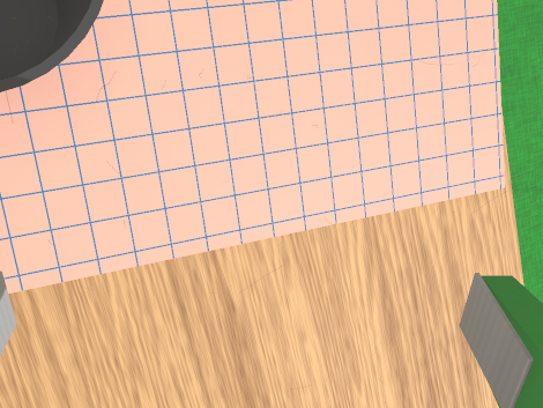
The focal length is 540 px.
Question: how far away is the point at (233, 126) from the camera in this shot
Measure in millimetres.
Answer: 273

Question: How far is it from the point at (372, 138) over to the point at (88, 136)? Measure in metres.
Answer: 0.151

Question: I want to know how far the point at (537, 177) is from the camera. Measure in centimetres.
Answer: 150.4

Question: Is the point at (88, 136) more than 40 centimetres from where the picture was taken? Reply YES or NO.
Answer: NO

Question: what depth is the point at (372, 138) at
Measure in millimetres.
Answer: 302

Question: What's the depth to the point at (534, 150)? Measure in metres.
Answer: 1.490

